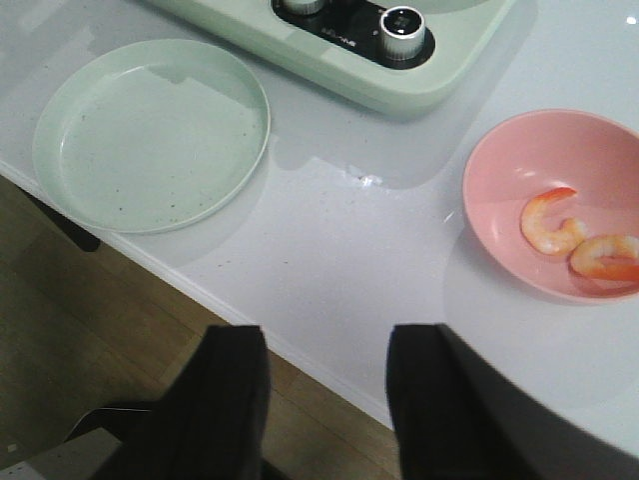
Estimate the camera's range to pixel (410, 113). Answer in inches. Format: JSON
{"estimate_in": 14.7}

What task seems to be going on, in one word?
Serving

How far does pixel (69, 414) lie from the point of view of this shot in inches? Format: JSON
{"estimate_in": 43.5}

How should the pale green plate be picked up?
Grip it by the rim

What distance separates the shrimp near (578, 237) from pixel (289, 334) in inches? Format: JSON
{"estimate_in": 8.3}

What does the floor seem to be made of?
It looks like brown wood or wood-look planks.

Is the pink bowl near (518, 159) at less than 10 in from the camera? Format: JSON
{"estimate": false}

